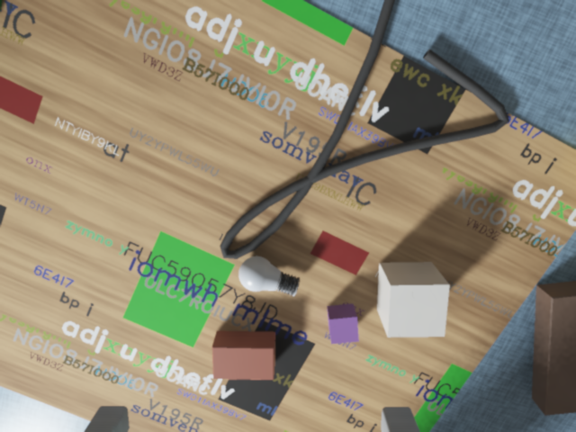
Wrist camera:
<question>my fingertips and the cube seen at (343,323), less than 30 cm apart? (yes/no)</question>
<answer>Yes.</answer>
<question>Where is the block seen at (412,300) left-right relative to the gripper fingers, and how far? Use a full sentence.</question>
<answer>The lateral move that lines the hand up with the block seen at (412,300) is 8.6 cm right.</answer>
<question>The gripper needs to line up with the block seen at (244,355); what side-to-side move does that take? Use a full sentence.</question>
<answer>The lateral offset of the block seen at (244,355) from the gripper fingertips is 2.1 cm left.</answer>
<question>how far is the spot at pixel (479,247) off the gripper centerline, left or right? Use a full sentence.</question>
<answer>The side offset from the fingertips to the spot at pixel (479,247) works out to 13.9 cm right.</answer>
